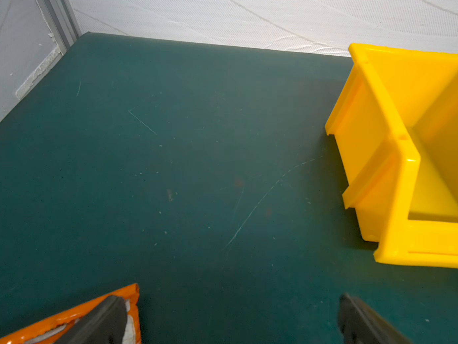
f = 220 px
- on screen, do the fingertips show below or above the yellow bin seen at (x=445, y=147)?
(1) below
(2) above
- 1
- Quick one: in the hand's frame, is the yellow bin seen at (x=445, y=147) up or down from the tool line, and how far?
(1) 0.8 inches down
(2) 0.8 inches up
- 2
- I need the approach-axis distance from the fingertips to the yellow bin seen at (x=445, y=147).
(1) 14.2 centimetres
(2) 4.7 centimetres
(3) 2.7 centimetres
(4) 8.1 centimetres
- 1
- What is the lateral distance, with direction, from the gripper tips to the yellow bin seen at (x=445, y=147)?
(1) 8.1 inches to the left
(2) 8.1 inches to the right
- 2
